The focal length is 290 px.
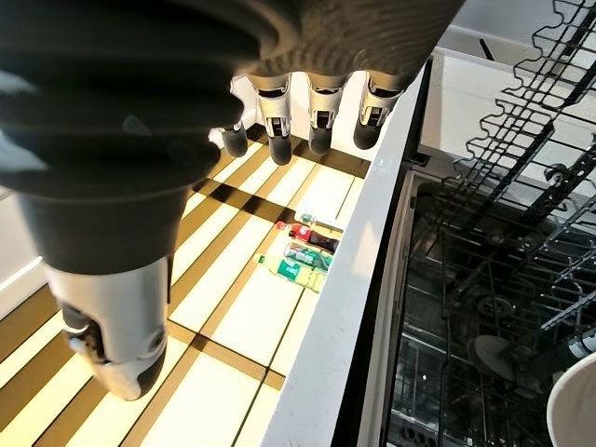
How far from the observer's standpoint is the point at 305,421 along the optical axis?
0.186m

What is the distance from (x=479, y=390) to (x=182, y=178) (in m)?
0.424

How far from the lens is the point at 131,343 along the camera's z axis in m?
0.074

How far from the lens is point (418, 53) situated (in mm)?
87

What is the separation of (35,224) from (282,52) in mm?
66

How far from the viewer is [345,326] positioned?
0.767ft

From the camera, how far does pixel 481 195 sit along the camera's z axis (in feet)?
1.781

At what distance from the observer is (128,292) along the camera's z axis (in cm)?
6.5

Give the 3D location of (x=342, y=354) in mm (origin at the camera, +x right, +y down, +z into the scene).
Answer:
(43, 86, 218)

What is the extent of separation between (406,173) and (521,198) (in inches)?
7.85

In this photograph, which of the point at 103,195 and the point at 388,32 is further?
the point at 388,32

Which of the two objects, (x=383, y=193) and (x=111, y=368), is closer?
(x=111, y=368)

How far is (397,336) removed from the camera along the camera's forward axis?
1.079ft

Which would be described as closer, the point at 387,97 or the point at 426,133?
the point at 387,97

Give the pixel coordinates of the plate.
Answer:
(573, 410)

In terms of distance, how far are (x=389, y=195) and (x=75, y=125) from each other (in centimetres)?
37.5

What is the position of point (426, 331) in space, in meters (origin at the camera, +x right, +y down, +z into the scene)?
(0.186, 0.122, 0.390)

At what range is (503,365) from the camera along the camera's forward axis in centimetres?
36.4
